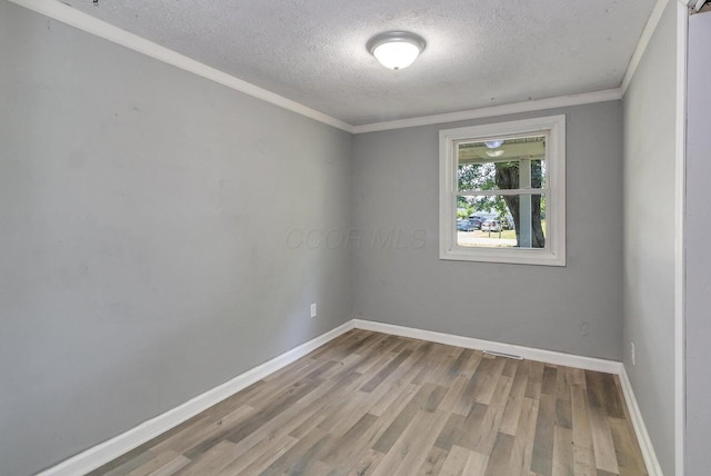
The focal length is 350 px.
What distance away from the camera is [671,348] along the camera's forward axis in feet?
4.83

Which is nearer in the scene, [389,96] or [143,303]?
[143,303]

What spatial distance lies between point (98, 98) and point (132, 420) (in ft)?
5.86

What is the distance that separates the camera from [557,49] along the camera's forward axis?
7.14 ft

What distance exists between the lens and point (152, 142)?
83.0 inches

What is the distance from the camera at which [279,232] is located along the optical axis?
306 centimetres

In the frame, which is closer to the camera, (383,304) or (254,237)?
(254,237)

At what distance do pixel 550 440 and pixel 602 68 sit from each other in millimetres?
2454

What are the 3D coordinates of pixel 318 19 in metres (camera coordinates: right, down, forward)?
(-0.19, -1.12, 1.82)

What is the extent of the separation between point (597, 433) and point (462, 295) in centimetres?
157

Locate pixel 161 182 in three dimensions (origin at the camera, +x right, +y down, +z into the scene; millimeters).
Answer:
(-1181, -335, 2162)

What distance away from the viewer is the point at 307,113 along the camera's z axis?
333 centimetres

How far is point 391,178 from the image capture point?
12.7 feet

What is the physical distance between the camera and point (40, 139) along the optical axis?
1660mm

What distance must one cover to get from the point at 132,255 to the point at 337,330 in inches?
90.9

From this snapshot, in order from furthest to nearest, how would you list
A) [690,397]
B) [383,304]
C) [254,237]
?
1. [383,304]
2. [254,237]
3. [690,397]

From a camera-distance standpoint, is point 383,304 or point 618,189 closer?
point 618,189

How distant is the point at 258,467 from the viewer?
1875mm

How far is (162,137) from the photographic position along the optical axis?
7.08ft

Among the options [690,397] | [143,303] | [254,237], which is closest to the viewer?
[690,397]

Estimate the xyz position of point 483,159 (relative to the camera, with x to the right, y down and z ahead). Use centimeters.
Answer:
(128, -78, 355)

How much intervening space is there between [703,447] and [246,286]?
260 centimetres

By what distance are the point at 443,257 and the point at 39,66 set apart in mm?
3236
